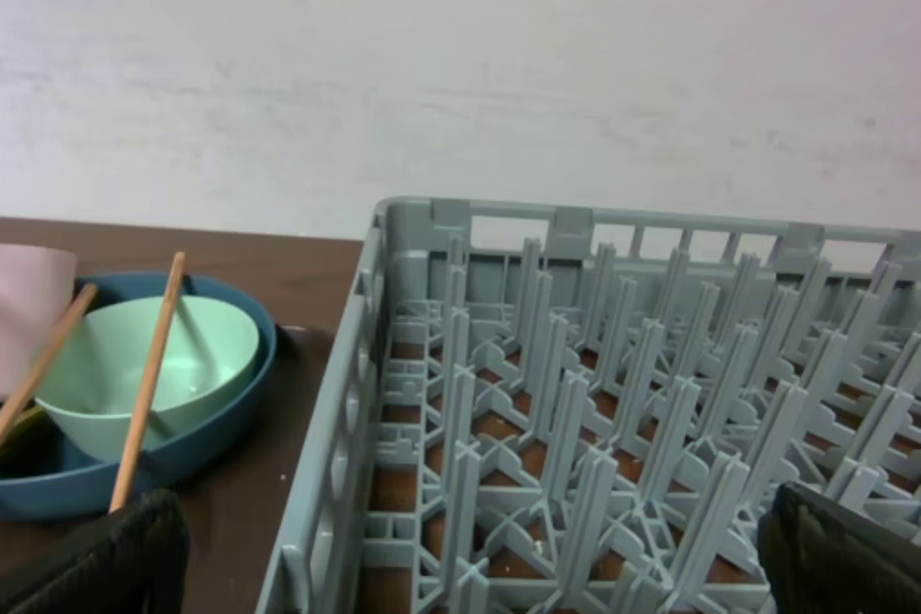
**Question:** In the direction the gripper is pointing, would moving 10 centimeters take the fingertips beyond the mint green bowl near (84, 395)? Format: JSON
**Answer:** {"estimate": false}

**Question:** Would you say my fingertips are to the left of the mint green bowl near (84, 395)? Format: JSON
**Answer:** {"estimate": false}

